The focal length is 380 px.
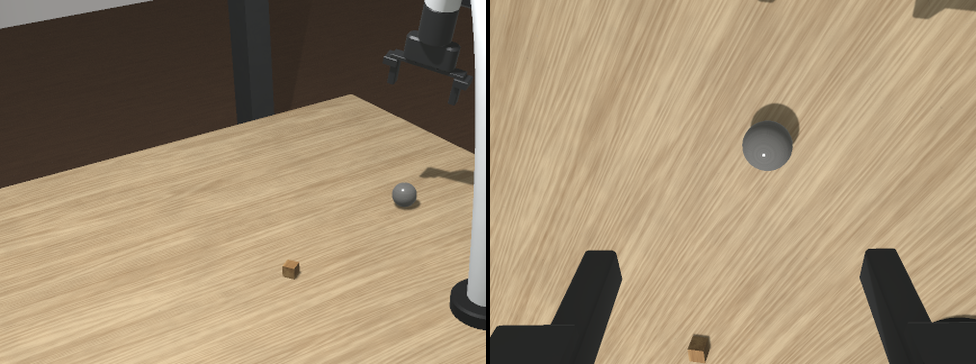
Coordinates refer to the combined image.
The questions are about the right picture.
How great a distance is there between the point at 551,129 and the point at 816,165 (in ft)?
0.814

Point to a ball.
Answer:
(767, 145)

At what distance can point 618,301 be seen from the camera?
446 mm

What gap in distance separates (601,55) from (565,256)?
233 mm

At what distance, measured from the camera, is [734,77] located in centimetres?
30.3

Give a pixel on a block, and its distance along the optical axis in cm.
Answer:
(698, 350), 42.6 cm

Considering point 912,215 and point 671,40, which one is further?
point 912,215

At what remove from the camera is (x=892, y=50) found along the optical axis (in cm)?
26.9

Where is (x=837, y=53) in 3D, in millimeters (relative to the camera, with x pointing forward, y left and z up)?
(278, -77, 95)

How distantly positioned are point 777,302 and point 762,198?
0.396 ft

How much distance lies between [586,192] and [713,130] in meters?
0.152

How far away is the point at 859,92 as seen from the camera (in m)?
0.287

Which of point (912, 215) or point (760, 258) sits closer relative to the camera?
point (912, 215)

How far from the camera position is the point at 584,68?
1.076ft

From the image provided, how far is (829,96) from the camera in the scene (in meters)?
0.293

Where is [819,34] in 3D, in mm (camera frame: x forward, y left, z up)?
(275, -64, 108)

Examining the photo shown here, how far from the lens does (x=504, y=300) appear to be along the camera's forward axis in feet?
1.604

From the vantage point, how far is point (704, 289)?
0.409 m
